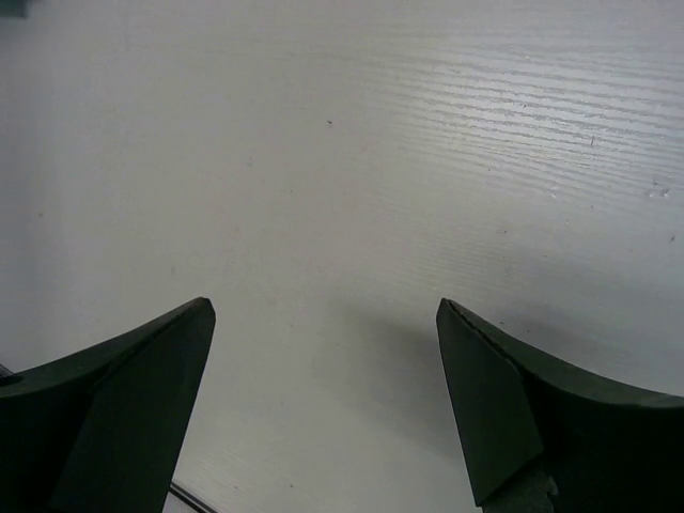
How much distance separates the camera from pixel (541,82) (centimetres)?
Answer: 21.5 centimetres
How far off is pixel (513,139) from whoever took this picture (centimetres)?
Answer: 22.5 centimetres
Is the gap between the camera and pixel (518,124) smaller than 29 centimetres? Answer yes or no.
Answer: yes
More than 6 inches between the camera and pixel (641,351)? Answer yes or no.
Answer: yes
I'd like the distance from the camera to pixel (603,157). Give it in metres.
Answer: 0.207 metres
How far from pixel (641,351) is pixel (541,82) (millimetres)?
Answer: 147 millimetres
